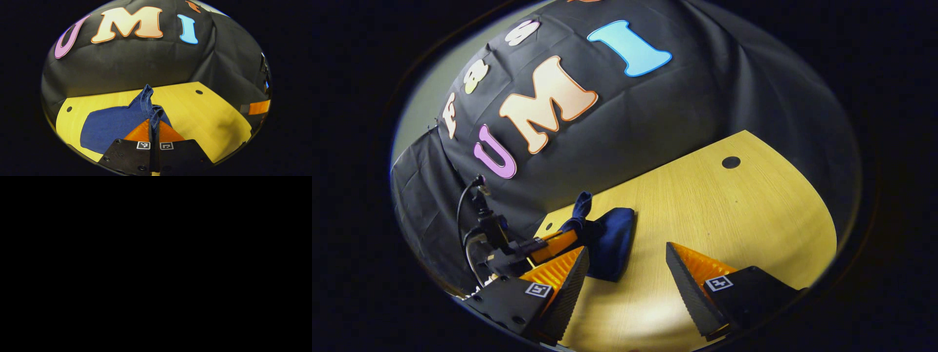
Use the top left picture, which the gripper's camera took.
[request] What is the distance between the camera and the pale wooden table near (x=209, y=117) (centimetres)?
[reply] About 25.4 centimetres
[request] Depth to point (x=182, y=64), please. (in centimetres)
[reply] About 43.7 centimetres
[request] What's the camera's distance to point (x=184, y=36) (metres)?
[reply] About 0.329 metres
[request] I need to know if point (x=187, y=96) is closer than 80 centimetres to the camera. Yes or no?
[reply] Yes
